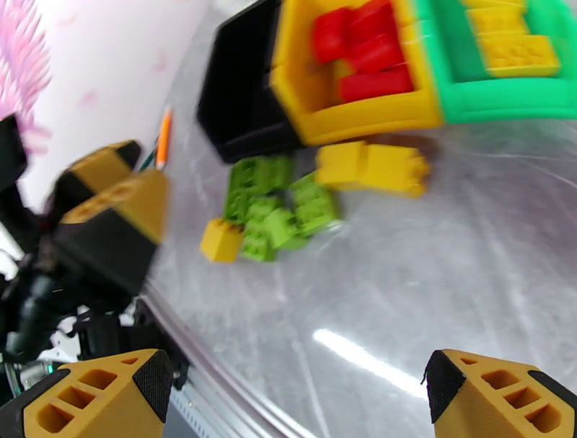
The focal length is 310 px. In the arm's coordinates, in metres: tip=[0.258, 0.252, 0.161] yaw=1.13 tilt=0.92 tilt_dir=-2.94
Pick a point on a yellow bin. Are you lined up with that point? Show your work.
Yellow bin: at (303, 84)
Going straight down, the gripper lands at: (424, 318)
Offset right in the picture ≈ -0.067 m
Offset up in the picture ≈ 0.194 m
Picture right, in the arm's axes = (cos(yaw), sin(yaw)) = (cos(1.13), sin(1.13)) = (0.427, 0.904)
Picture up, in the arm's axes = (-sin(yaw), cos(yaw)) = (-0.904, 0.427)
Move = offset right × picture right + offset up × picture up = -0.067 × (0.427, 0.904) + 0.194 × (-0.904, 0.427) = (-0.204, 0.022) m
Goal = tip + move = (0.258, 0.252) + (-0.204, 0.022) = (0.054, 0.274) m
Distance to move = √((-0.204)² + 0.022²) = 0.205 m
Lined up (within 0.02 m)? 0.205 ≥ 0.02, so no
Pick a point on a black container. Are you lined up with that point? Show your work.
Black container: at (241, 116)
Going straight down, the gripper lands at: (424, 318)
Offset right in the picture ≈ -0.184 m
Offset up in the picture ≈ 0.224 m
Picture right, in the arm's axes = (cos(yaw), sin(yaw)) = (cos(1.13), sin(1.13)) = (0.427, 0.904)
Picture up, in the arm's axes = (-sin(yaw), cos(yaw)) = (-0.904, 0.427)
Move = offset right × picture right + offset up × picture up = -0.184 × (0.427, 0.904) + 0.224 × (-0.904, 0.427) = (-0.281, -0.071) m
Goal = tip + move = (0.258, 0.252) + (-0.281, -0.071) = (-0.023, 0.181) m
Distance to move = √((-0.281)² + (-0.071)²) = 0.290 m
Lined up (within 0.02 m)? 0.290 ≥ 0.02, so no
